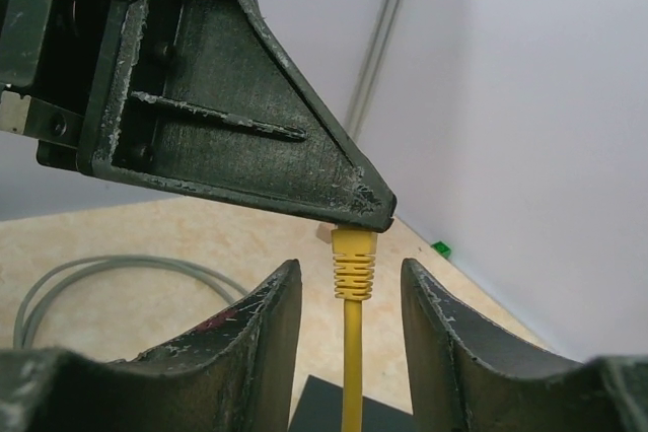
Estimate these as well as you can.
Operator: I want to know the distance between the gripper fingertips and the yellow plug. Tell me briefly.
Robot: From the end effector fingertips to the yellow plug it is 13 millimeters.
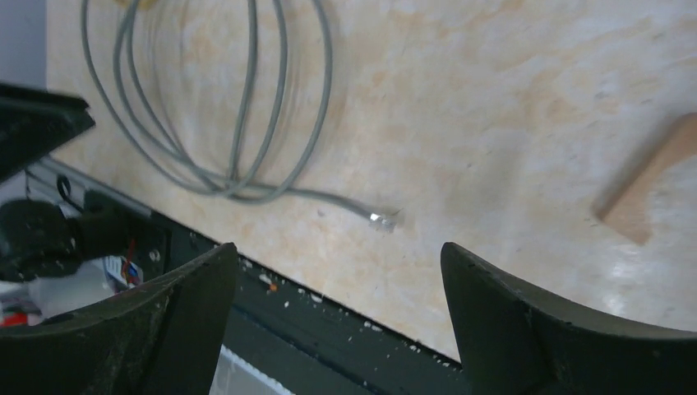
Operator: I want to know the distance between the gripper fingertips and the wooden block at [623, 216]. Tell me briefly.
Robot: From the end effector fingertips to the wooden block at [623, 216] it is 177 millimeters.
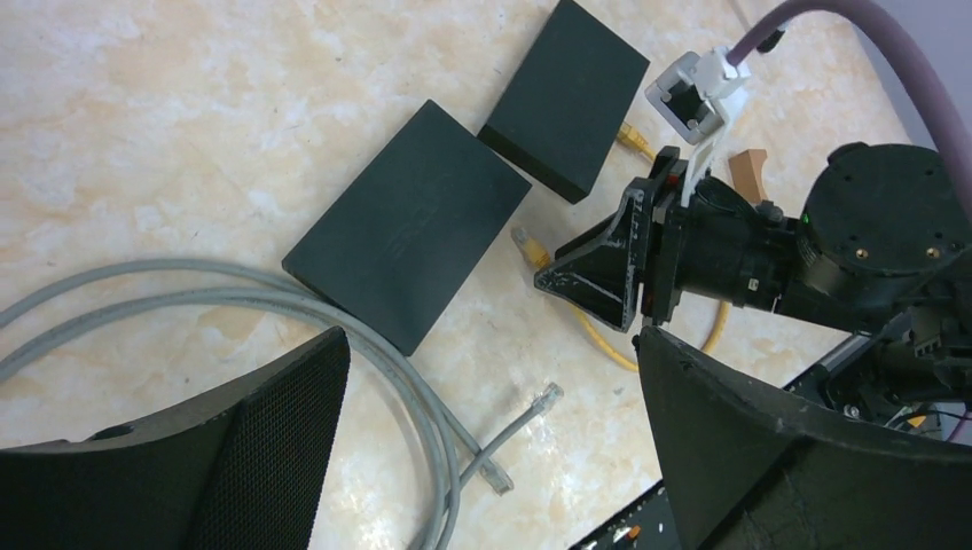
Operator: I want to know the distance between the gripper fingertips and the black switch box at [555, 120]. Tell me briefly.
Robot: From the end effector fingertips to the black switch box at [555, 120] it is 290 millimeters.
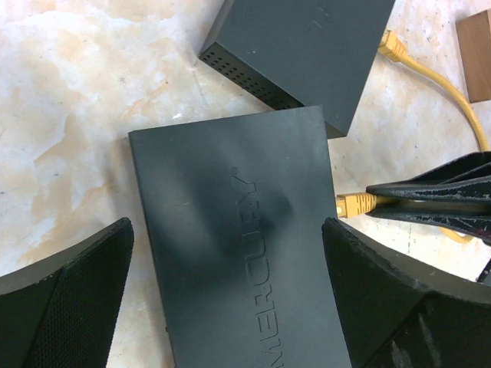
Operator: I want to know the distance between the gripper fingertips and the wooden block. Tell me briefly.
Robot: From the end effector fingertips to the wooden block it is 289 millimeters.
